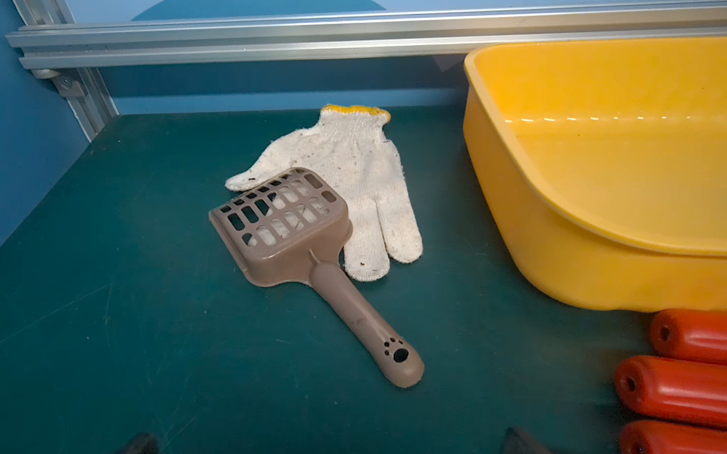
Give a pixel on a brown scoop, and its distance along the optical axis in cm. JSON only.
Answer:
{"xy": [294, 231], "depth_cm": 21.5}

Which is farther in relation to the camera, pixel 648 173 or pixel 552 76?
pixel 552 76

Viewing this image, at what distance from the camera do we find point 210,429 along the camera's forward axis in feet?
0.518

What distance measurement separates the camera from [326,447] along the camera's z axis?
0.512 feet

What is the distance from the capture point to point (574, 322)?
8.23 inches

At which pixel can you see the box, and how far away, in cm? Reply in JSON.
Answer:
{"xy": [640, 162], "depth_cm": 32.1}

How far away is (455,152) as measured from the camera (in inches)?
12.86

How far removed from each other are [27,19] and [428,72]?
15.54 inches

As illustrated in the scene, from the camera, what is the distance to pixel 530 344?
0.198m

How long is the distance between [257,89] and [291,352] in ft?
0.955

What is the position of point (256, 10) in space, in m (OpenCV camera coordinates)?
(-0.111, -0.205, 0.348)

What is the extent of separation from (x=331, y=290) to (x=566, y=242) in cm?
12.5

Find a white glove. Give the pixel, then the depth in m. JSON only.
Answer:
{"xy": [364, 174], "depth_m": 0.289}

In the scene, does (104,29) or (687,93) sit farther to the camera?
(687,93)

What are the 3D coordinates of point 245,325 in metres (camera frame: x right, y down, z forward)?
(-0.072, 0.056, 0.197)

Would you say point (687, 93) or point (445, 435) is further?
point (687, 93)

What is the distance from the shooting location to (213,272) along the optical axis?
8.78 inches

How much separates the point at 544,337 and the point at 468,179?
0.137 metres

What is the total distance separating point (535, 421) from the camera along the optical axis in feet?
0.561

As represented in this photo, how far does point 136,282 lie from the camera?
0.216 m
